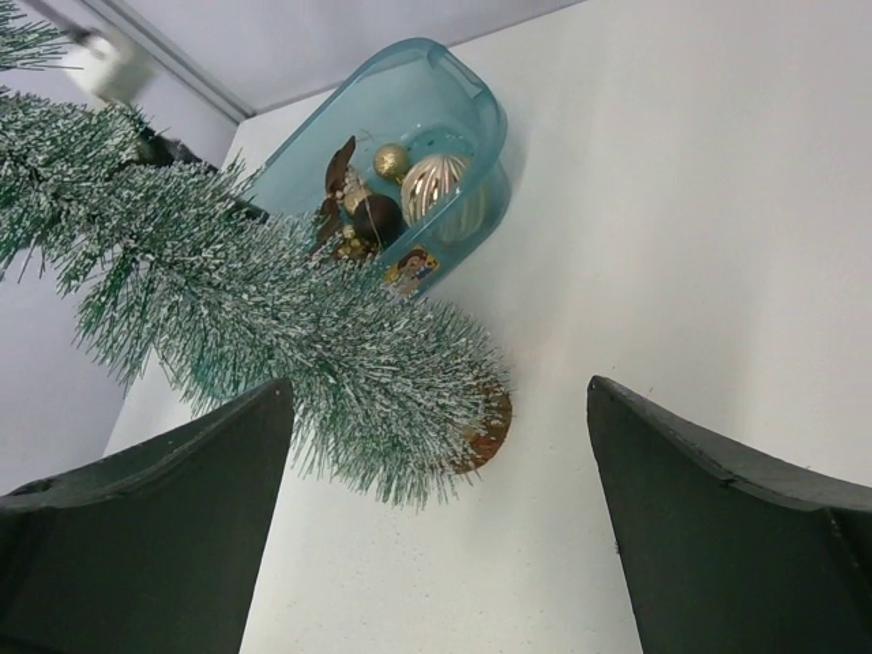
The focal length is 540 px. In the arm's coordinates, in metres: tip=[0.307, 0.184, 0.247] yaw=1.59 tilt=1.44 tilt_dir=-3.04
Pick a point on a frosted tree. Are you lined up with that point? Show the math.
Frosted tree: at (200, 286)
Spot straight below the gripper: (657, 518)
Gap right in the image: about -0.126 m
Gap up in the image: about 0.079 m
Image right, in the arm's axes = (cos(yaw), sin(yaw)) = (cos(1.59), sin(1.59)) = (-0.019, 1.000)
Image up, in the arm's axes = (-sin(yaw), cos(yaw)) = (-1.000, -0.019)
Move = gap right * image right + gap up * image up = -0.126 * (-0.019, 1.000) + 0.079 * (-1.000, -0.019) = (-0.077, -0.128) m
Goal = tip + move = (0.307, 0.184) + (-0.077, -0.128) = (0.230, 0.056) m
Distance to move = sqrt((-0.077)^2 + (-0.128)^2) = 0.149 m
Lined up (within 0.02 m)? 0.149 >= 0.02, so no
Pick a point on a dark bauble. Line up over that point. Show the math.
Dark bauble: at (379, 224)
Spot straight below the gripper: (657, 518)
Gap right in the image: about -0.189 m
Gap up in the image: about 0.283 m
Image right, in the arm's axes = (cos(yaw), sin(yaw)) = (cos(1.59), sin(1.59)) = (-0.019, 1.000)
Image up, in the arm's axes = (-sin(yaw), cos(yaw)) = (-1.000, -0.019)
Move = gap right * image right + gap up * image up = -0.189 * (-0.019, 1.000) + 0.283 * (-1.000, -0.019) = (-0.279, -0.194) m
Goal = tip + move = (0.307, 0.184) + (-0.279, -0.194) = (0.028, -0.010) m
Distance to move = sqrt((-0.279)^2 + (-0.194)^2) = 0.340 m
Lined up before the move (within 0.02 m)? 0.340 >= 0.02, so no
